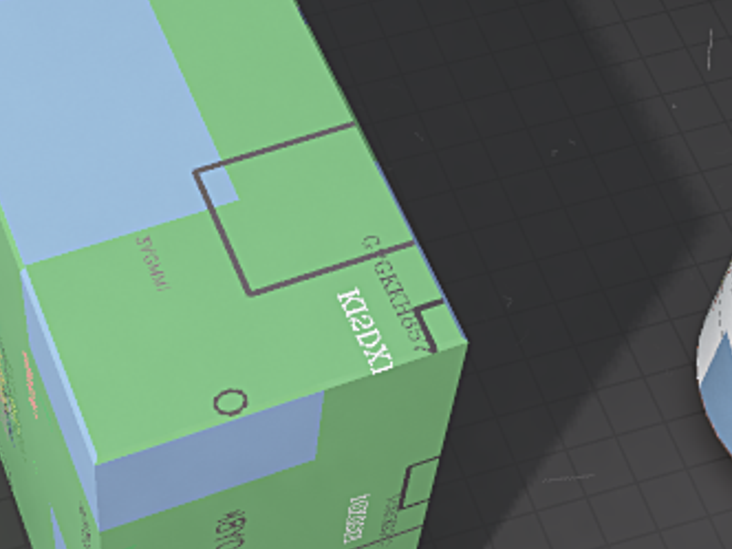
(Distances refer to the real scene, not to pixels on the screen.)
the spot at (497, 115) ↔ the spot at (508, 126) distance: 0.4 centimetres
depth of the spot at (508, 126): 50.9 centimetres
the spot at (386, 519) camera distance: 34.2 centimetres
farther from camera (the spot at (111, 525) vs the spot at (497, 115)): the spot at (497, 115)
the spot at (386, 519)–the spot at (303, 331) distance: 6.0 centimetres
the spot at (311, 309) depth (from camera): 29.5 centimetres
